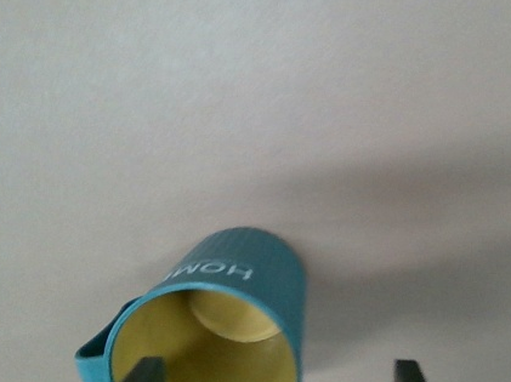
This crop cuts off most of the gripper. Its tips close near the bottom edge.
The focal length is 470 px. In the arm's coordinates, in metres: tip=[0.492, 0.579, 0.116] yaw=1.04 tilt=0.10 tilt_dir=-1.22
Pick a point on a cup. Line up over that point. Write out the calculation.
Cup: pixel (221, 319)
Spot straight below the gripper: (294, 325)
Gap right in the image ≈ -0.052 m
Gap up in the image ≈ -0.030 m
Image right, in the arm's axes = (cos(yaw), sin(yaw)) = (cos(1.04), sin(1.04)) = (0.506, 0.862)
Image up, in the arm's axes = (-sin(yaw), cos(yaw)) = (-0.862, 0.506)
Move = gap right × image right + gap up × image up = -0.052 × (0.506, 0.862) + (-0.030) × (-0.862, 0.506) = (0.000, -0.060) m
New position = tip + move = (0.492, 0.579) + (0.000, -0.060) = (0.492, 0.519) m
Length of the move = √(0.000² + (-0.060)²) = 0.060 m
Already lined up (within 0.02 m)? 0.060 ≥ 0.02, so no
